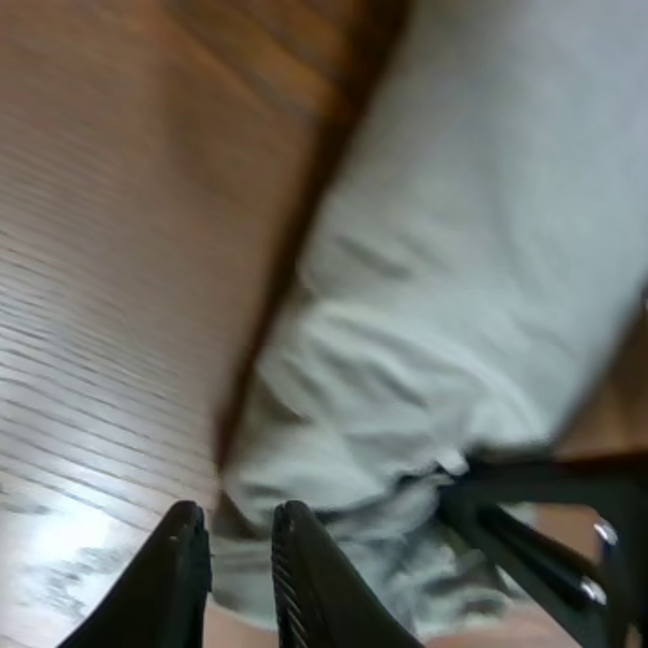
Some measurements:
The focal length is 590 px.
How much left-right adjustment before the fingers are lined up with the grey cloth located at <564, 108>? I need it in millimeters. Right 115 millimeters
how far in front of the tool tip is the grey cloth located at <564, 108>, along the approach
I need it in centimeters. 15.0 centimeters
